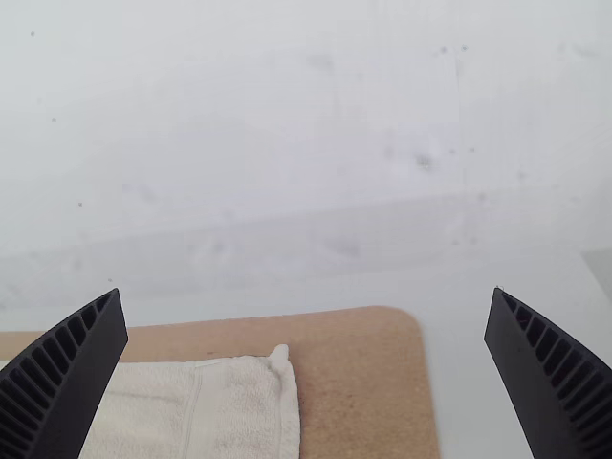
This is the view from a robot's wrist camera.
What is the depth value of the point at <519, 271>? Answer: 19in
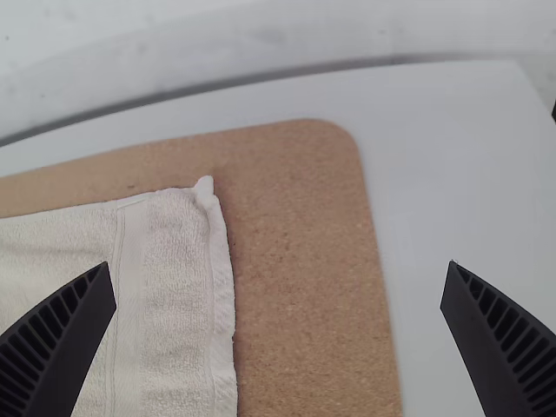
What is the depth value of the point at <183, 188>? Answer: 14in
